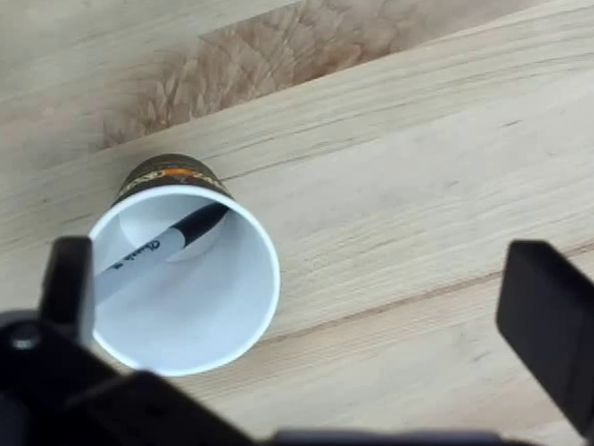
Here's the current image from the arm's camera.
Is the distance from the camera to pixel (448, 339) smaller than the distance from the camera to pixel (424, 54)? Return a boolean. -> false
From where this photo was taken, how far away is pixel (285, 195)? Measure in centimeters. -> I'd say 43.5 cm.
is pixel (266, 42) further away than 25 cm from cam
Return a boolean. -> true
Would pixel (394, 18) be farther from the viewpoint than pixel (326, 369)? Return a boolean. -> false
How far from the camera would you say pixel (575, 61) is? Measure in centimeters. -> The camera is 43.8 cm from pixel (575, 61).
